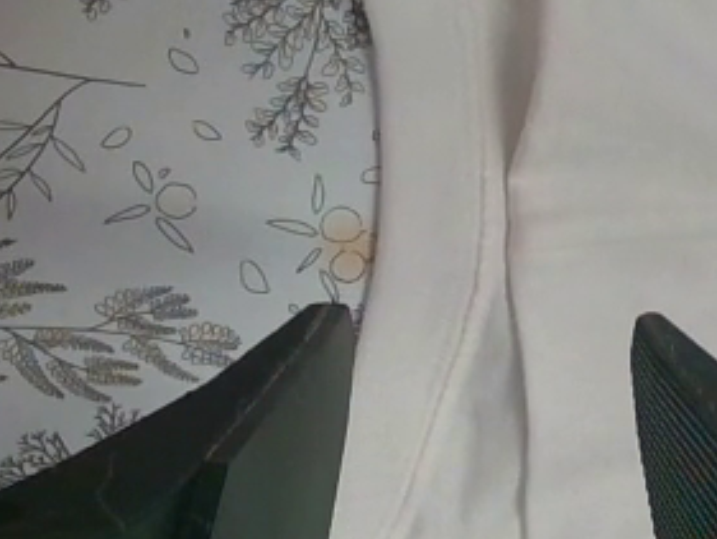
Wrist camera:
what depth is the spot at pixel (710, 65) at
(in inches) Roughly 9.8in.
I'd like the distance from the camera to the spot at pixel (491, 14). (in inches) Roughly 8.9in.
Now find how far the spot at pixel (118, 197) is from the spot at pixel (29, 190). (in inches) Roughly 0.7in.
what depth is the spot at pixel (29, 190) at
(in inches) Roughly 8.2in.
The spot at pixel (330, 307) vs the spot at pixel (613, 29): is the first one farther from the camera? No.
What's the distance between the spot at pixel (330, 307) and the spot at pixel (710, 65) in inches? Roughly 5.9in.
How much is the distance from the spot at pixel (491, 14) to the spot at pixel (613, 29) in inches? Roughly 1.3in.
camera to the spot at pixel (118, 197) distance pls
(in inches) Roughly 8.4in.
